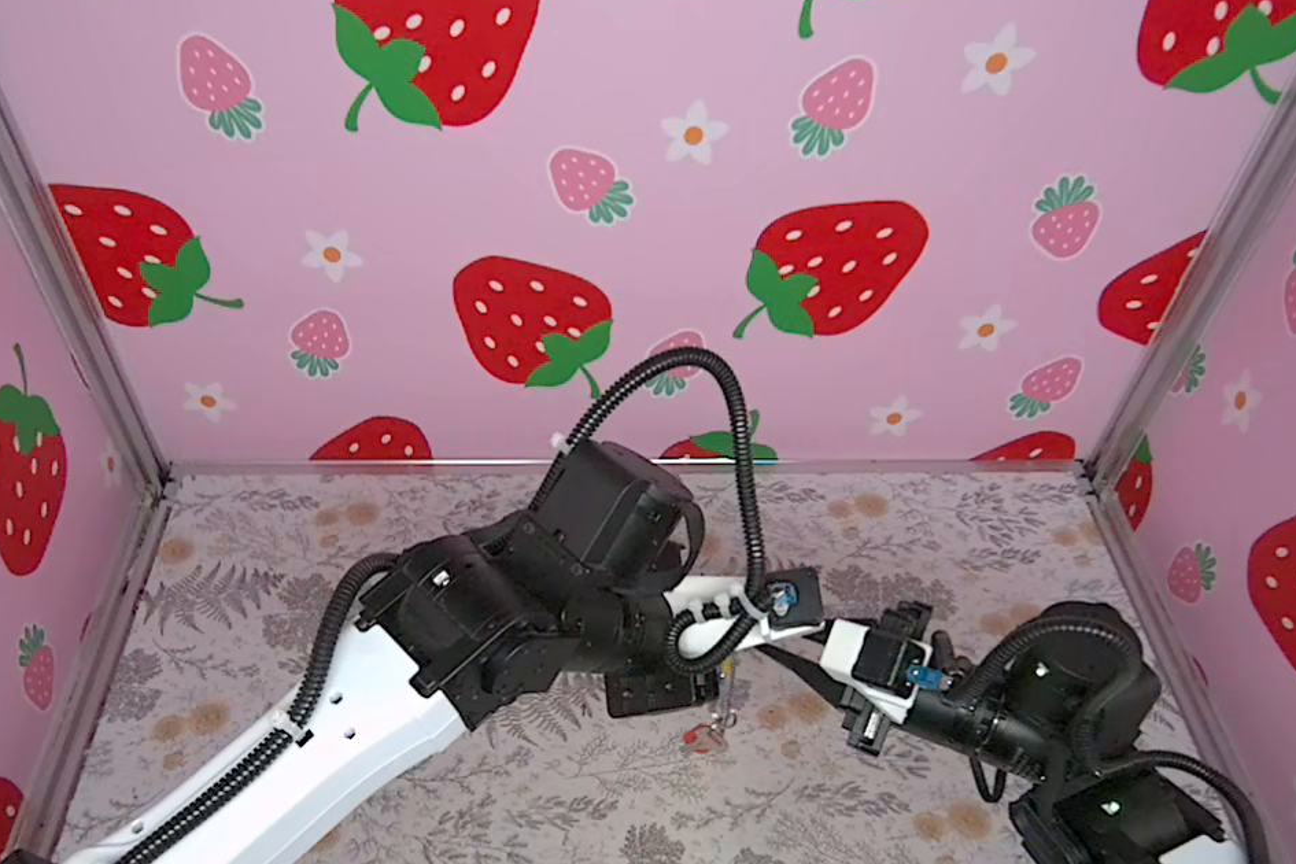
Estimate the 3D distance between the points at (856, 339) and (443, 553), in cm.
80.2
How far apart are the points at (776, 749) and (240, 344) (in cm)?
73.4
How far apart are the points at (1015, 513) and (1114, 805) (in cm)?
69.8
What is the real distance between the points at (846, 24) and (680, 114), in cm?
16.2
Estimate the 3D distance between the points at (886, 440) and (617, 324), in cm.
38.0
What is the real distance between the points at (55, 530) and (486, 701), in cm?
78.4
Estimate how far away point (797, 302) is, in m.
1.106
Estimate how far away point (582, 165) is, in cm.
98.2
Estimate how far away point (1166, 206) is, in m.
1.018
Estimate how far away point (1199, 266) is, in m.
1.051
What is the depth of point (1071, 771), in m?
0.580
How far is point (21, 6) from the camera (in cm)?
85.1
